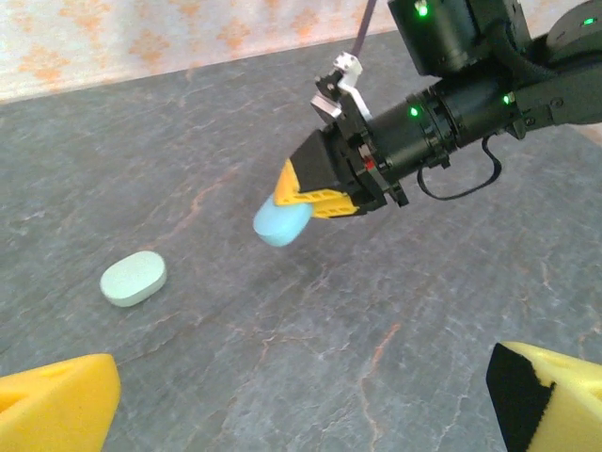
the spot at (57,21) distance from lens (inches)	18.8
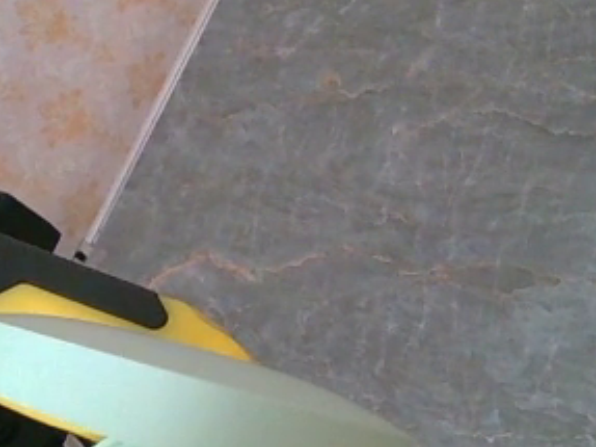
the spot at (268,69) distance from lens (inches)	24.8
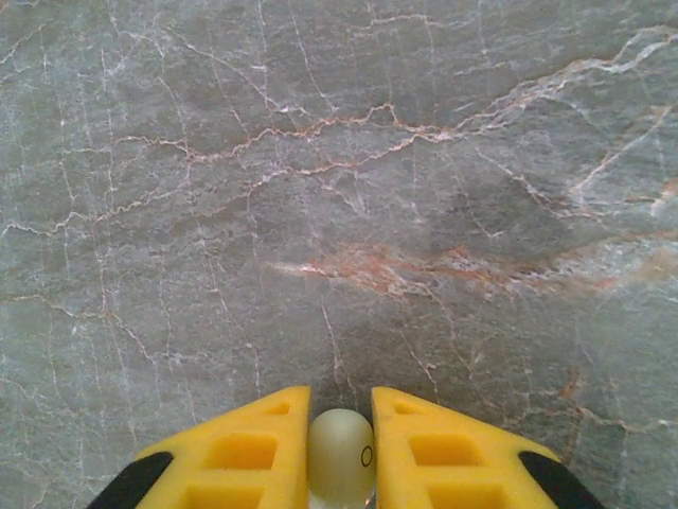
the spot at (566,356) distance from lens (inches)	3.2
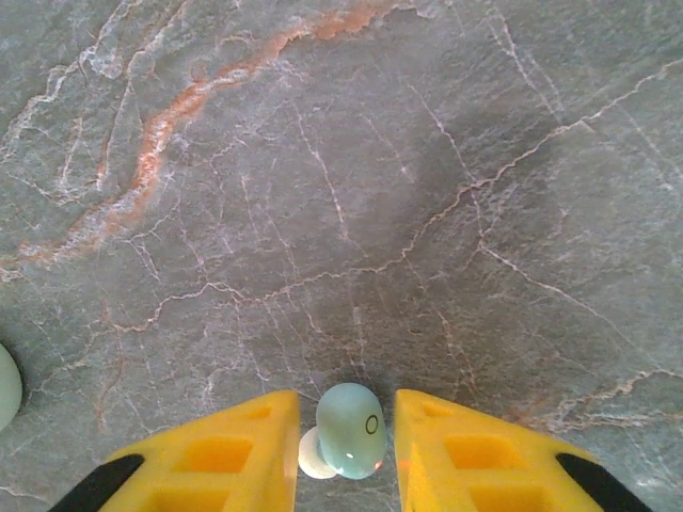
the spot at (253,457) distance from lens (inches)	2.5
